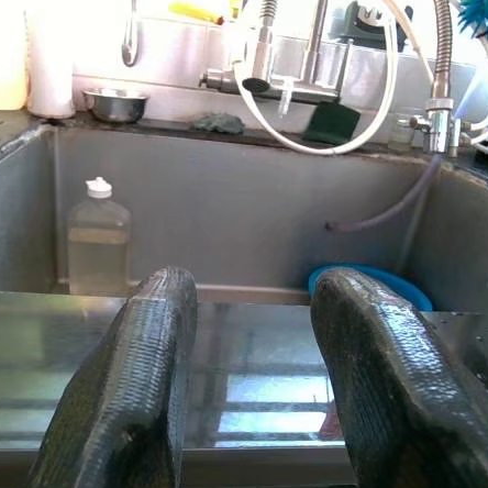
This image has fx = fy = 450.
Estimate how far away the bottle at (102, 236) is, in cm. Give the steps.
Actual size ≈ 7.3 cm
Endpoints: (68, 236), (129, 236)
Apparent size = 129 − 68 = 61 px
Depth = focal length × actual size ÷ apparent size = 450 × 7.3 ÷ 61 = 53.9 cm
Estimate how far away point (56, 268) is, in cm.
57.9
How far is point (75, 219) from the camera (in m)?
0.541
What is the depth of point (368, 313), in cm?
7.4
